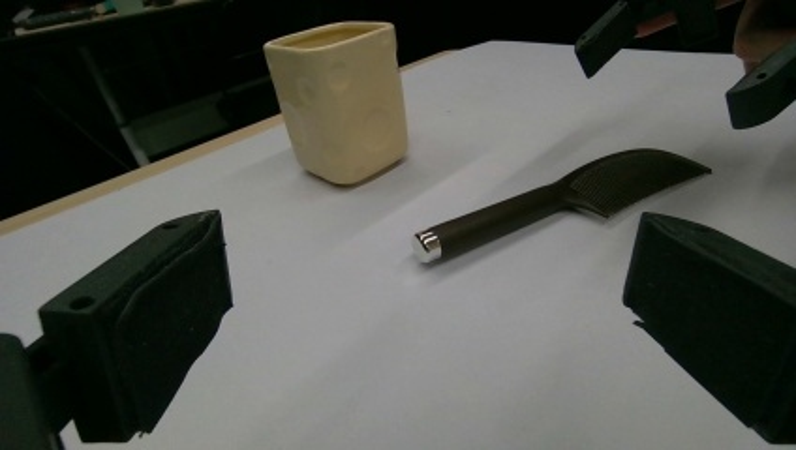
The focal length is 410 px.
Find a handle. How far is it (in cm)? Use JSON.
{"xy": [462, 233], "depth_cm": 24.0}
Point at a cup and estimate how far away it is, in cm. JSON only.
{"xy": [333, 60], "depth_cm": 27.6}
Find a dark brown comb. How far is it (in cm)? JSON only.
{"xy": [631, 173], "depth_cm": 28.3}
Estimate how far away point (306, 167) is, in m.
0.35
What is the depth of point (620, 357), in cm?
18.1
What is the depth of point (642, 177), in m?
0.28
